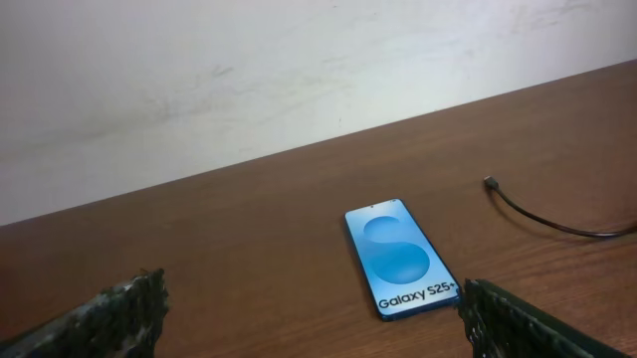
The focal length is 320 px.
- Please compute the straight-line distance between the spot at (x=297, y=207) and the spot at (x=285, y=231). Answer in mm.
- 52 mm
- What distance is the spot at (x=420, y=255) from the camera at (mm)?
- 321 mm
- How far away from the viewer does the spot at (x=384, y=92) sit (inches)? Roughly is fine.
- 24 in
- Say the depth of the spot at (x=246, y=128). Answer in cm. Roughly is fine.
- 60 cm
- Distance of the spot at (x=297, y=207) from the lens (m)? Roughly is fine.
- 0.46 m
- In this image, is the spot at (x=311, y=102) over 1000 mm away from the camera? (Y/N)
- N
